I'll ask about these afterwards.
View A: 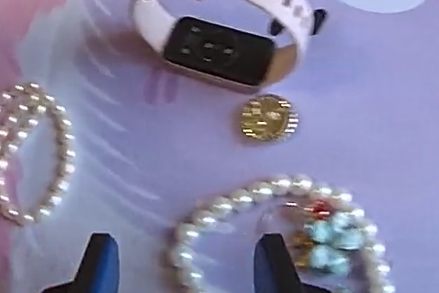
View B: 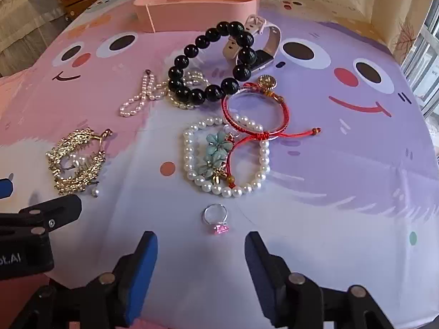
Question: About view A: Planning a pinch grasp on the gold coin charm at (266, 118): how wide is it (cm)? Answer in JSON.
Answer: {"value_cm": 2.3}

